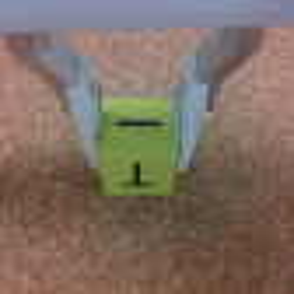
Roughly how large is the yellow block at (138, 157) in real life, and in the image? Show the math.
True span ~ 4.7 cm
Edges: (138, 99), (138, 194)
Span in pixels = 194 - 99 = 95 px
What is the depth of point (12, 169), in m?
0.192
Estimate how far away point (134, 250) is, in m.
0.169
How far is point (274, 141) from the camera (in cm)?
21.1
